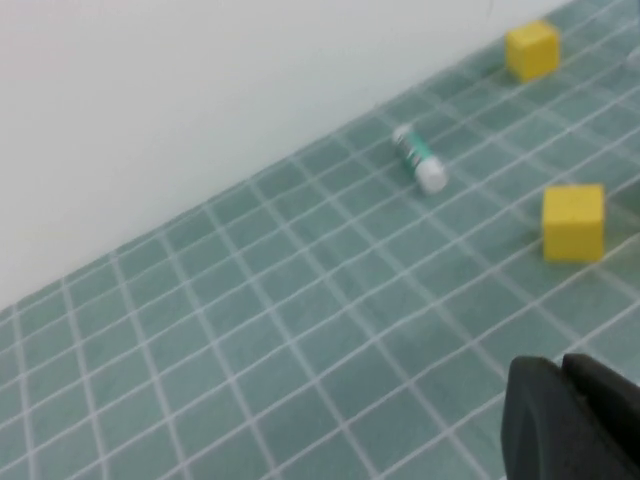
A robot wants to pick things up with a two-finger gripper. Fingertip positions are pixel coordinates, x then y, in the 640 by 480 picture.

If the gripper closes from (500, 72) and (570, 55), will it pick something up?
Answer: Yes

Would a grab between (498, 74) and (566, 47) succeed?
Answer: Yes

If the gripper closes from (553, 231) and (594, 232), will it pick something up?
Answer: No

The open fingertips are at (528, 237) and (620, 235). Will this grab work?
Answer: Yes

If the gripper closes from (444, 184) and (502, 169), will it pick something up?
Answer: No

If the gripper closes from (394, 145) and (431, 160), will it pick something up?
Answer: No

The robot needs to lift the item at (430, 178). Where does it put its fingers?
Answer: [[396, 171], [442, 154]]

